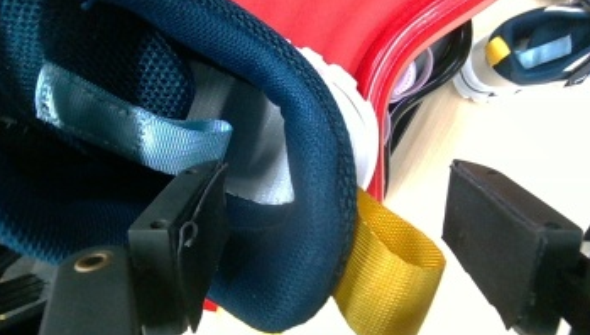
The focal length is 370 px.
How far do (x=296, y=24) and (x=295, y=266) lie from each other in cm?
11.2

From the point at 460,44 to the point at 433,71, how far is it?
3.6 centimetres

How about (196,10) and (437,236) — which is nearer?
(196,10)

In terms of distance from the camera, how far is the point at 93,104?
124 mm

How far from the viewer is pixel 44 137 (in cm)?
13.2

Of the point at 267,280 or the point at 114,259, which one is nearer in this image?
the point at 114,259

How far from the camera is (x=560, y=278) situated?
69 mm

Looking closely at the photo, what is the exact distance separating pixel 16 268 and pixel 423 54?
1576mm

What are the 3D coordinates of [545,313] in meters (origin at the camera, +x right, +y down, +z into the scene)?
(0.050, 0.029, 0.073)

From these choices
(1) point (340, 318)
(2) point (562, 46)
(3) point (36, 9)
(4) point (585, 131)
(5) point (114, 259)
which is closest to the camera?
(5) point (114, 259)

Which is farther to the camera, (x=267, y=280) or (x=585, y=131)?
(x=585, y=131)

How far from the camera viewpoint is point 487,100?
442 mm

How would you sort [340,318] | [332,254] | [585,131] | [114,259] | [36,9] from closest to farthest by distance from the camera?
[114,259]
[332,254]
[36,9]
[585,131]
[340,318]

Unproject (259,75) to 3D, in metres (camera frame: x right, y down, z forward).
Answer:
(-0.011, -0.030, 0.118)

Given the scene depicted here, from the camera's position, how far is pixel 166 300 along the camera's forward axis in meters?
0.072

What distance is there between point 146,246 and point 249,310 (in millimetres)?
64

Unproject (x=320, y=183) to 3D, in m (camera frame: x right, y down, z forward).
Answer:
(0.008, 0.005, 0.112)

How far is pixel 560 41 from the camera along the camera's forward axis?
378 mm

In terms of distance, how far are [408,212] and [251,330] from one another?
0.361 metres

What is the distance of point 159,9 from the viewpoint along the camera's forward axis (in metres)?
0.108

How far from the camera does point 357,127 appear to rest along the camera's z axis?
0.150 m

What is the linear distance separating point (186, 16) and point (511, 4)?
46.4 centimetres

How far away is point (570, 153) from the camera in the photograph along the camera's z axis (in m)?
0.422
